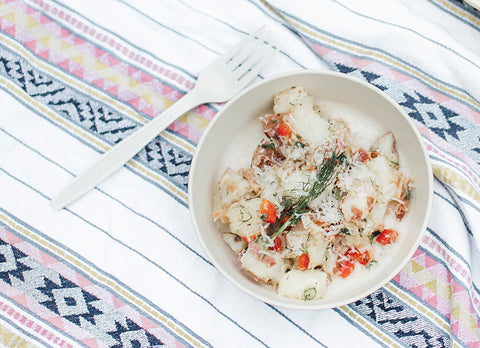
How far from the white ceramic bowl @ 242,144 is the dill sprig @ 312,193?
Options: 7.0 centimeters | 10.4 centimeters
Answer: 7.0 centimeters
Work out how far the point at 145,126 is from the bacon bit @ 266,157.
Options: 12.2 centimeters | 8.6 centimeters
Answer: 8.6 centimeters
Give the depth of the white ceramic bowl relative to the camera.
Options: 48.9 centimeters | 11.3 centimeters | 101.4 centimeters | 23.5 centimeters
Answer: 48.9 centimeters
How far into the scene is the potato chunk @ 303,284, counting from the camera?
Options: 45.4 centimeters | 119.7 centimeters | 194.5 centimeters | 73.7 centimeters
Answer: 45.4 centimeters
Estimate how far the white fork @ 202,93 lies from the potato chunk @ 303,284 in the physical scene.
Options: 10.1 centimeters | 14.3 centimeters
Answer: 14.3 centimeters
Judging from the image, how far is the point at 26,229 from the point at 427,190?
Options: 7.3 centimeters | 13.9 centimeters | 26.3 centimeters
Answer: 26.3 centimeters
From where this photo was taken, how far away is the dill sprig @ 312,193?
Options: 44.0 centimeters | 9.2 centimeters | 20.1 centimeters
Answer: 44.0 centimeters
